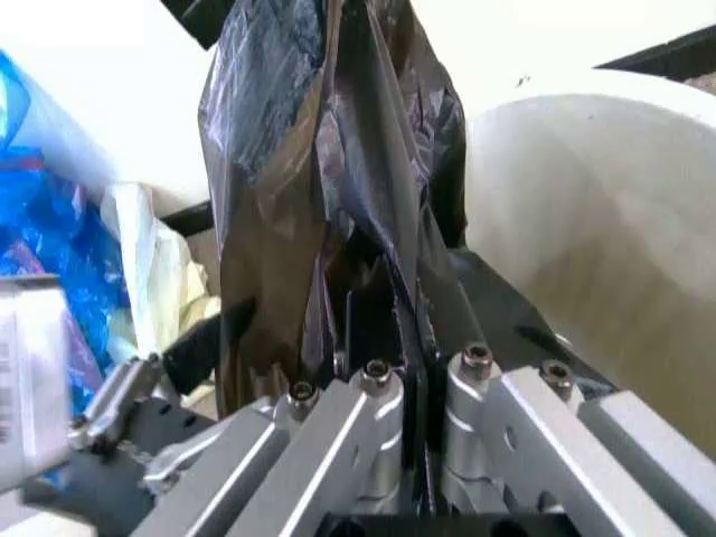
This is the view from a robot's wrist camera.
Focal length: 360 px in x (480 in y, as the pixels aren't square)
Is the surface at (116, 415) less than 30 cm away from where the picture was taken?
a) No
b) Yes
b
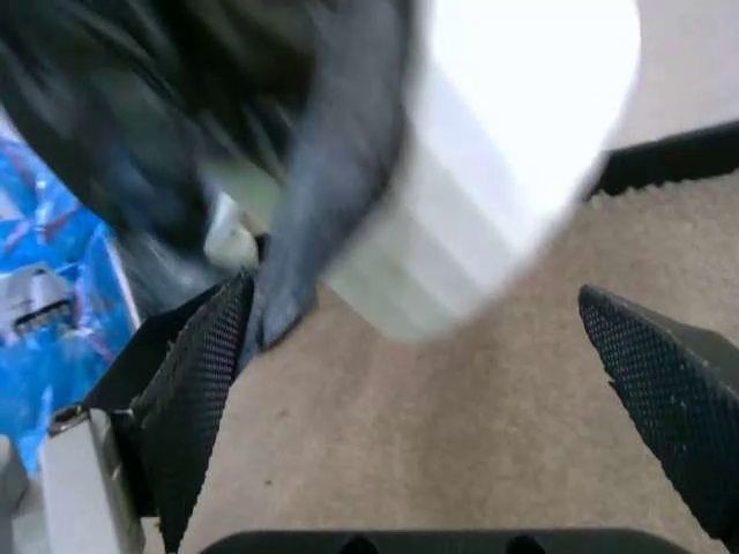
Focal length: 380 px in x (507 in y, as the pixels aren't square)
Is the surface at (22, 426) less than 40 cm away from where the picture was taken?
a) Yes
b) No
b
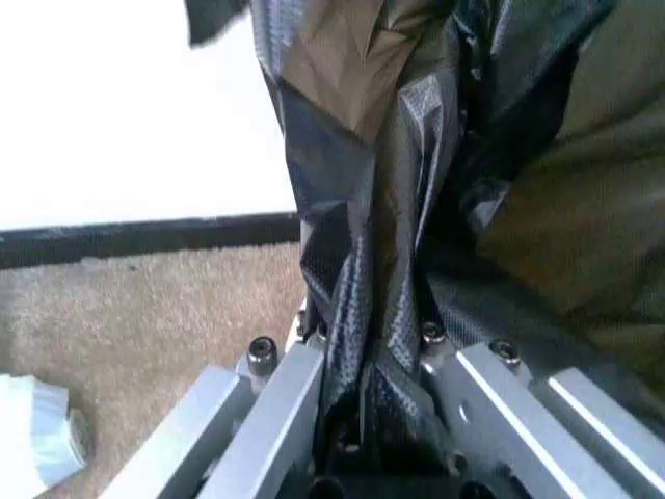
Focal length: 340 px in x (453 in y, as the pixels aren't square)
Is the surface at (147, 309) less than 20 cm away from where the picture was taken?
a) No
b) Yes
a
